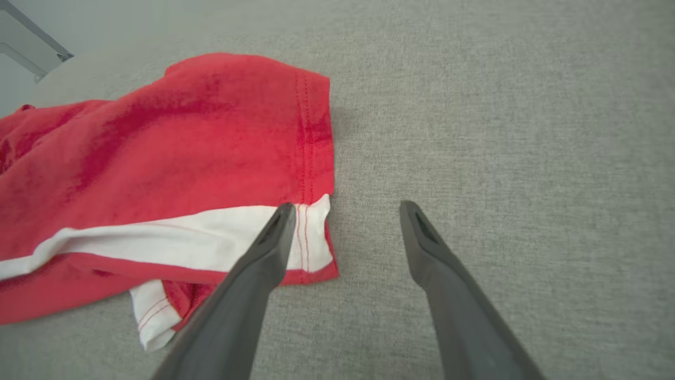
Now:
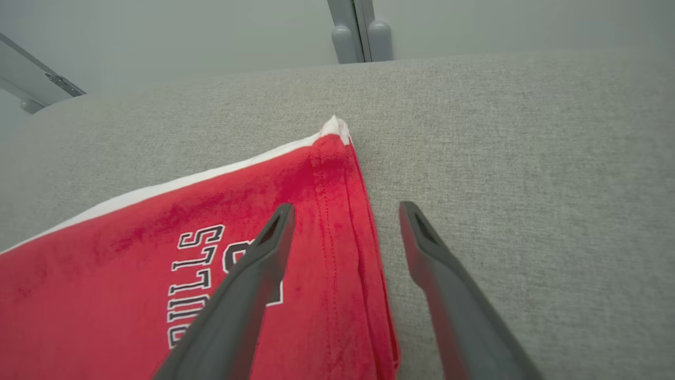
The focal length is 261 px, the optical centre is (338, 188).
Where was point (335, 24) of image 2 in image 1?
out of view
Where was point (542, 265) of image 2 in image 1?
[473, 39]
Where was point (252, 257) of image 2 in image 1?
on the gripper
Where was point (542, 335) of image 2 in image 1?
[471, 67]
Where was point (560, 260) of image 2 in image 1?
[484, 35]
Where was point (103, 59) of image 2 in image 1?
[113, 27]
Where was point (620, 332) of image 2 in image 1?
[521, 59]
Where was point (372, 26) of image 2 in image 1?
out of view
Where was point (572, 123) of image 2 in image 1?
out of view
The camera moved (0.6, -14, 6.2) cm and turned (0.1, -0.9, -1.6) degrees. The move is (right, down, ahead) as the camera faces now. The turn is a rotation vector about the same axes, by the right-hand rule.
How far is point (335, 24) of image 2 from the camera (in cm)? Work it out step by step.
In image 1: out of view, so can't triangulate
Depth by eye ≈ 47.5 cm
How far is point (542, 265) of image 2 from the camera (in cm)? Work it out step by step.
In image 1: (473, 39)
Lens distortion: small
Corrected for the turn = (473, 39) rotated by (-0.1, 0.9, 1.6) degrees = (482, 42)
Shift in y = 42 - 265 = -223 px
Pixels from centre = 42 - 188 = -146 px
Depth = (focal length × move down - pixels from centre × move ahead) / shift = (261 × (-14) - (-146) × 6.2) / (-223) = (-3654 - (-905.2)) / (-223) = -2748.8 / (-223) = 12.3 cm
